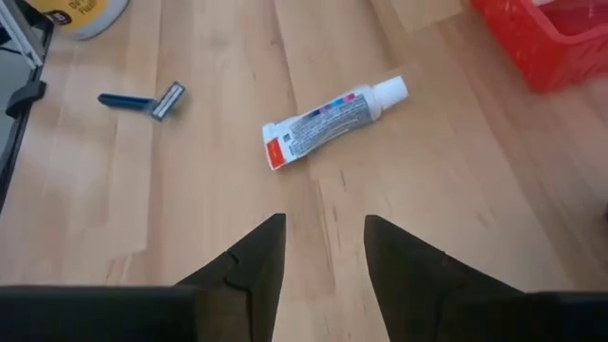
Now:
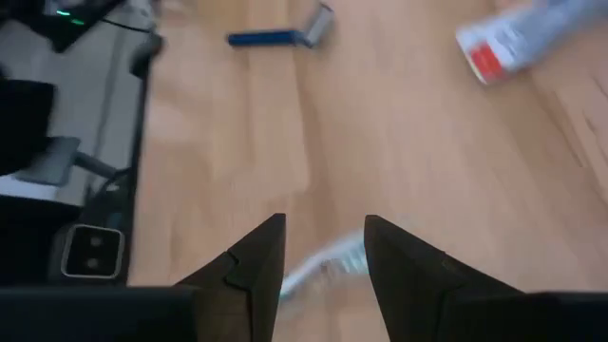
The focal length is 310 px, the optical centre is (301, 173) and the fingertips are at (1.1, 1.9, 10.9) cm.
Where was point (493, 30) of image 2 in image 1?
[282, 132]
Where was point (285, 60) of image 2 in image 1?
[146, 124]
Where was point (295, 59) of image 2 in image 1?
[154, 124]
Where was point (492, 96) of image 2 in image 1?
[281, 181]
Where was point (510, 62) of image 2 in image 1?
[289, 158]
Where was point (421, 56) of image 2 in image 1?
[240, 141]
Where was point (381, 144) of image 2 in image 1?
[203, 213]
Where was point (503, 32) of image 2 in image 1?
[286, 134]
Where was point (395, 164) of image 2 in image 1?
[211, 231]
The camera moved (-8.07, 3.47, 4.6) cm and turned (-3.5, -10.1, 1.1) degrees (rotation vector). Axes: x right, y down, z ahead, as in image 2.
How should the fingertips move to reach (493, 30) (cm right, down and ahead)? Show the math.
In image 1: (282, 132)
Lens distortion: small
Corrected for the turn = (282, 132) rotated by (3.5, 10.1, -1.1) degrees = (336, 112)
Parallax in x = 336 - 493 = -157 px
Pixels from centre = 336 - 301 = 35 px
Depth = (focal length * move right - pixels from centre * move ahead) / parallax = (310 * (-8.07) - 35 * 4.6) / (-157) = (-2501.7 - 161) / (-157) = -2662.7 / (-157) = 17.0 cm
Right of the camera ≈ 10.7 cm
Down from the camera ≈ -7.9 cm
Offset = (right, down, depth) - fingertips = (10.7, -7.9, 17.0) - (1.1, 1.9, 10.9) = (9.6, -9.8, 6.1) cm
Between the fingers? no
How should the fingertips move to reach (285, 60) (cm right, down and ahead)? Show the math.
In image 1: (146, 124)
Lens distortion: small
Corrected for the turn = (146, 124) rotated by (3.5, 10.1, -1.1) degrees = (207, 111)
Parallax in x = 207 - 285 = -78 px
Pixels from centre = 207 - 301 = -94 px
Depth = (focal length * move right - pixels from centre * move ahead) / parallax = (310 * (-8.07) - (-94) * 4.6) / (-78) = (-2501.7 - (-432.4)) / (-78) = -2069.3 / (-78) = 26.5 cm
Right of the camera = (x - centre x) * depth / focal length = (285 - 301) * 26.5 / 310 = -1.4 cm
Down from the camera = (y - centre y) * depth / focal length = (60 - 173) * 26.5 / 310 = -9.7 cm
Offset = (right, down, depth) - fingertips = (-1.4, -9.7, 26.5) - (1.1, 1.9, 10.9) = (-2.5, -11.6, 15.6) cm
Between the fingers? no
